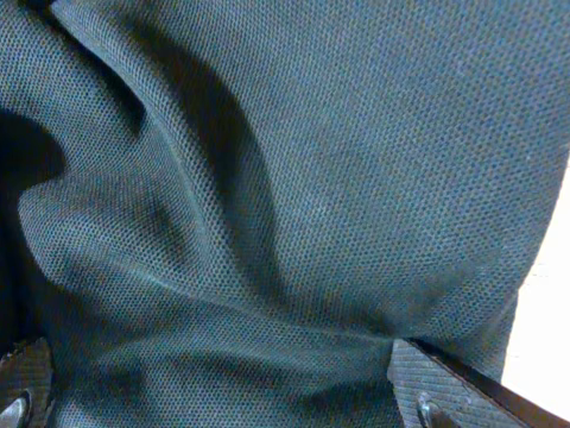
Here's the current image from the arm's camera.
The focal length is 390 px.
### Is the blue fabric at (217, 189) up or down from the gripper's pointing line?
Up.

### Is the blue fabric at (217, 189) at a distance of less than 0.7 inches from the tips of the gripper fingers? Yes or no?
No.

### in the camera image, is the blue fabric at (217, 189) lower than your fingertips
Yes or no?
No.

